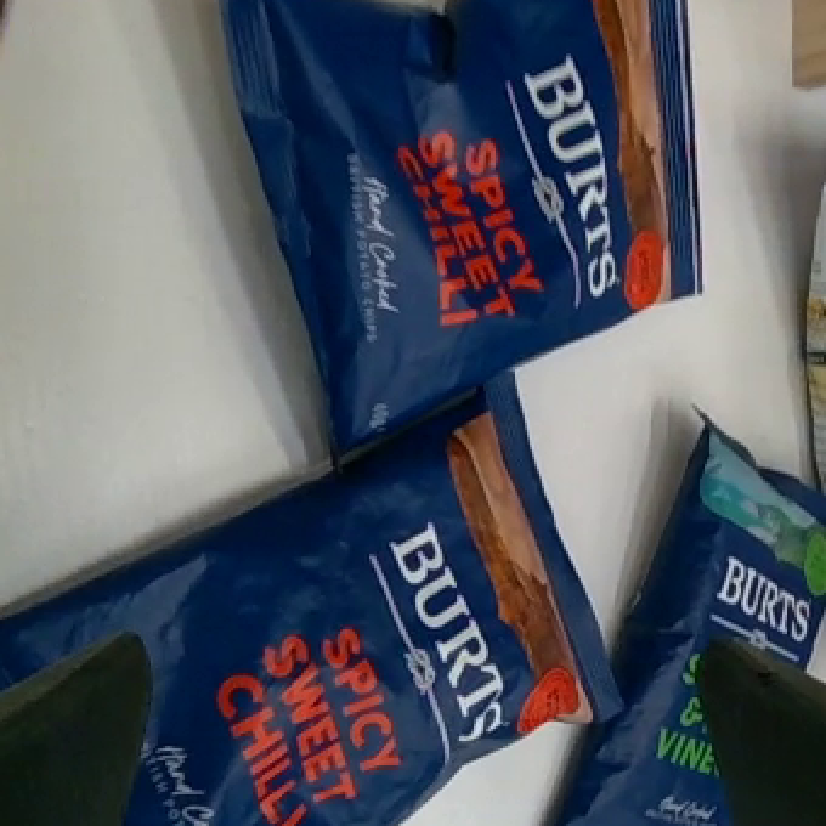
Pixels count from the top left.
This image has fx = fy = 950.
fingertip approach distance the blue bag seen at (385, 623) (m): 0.09
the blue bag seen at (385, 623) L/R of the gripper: left
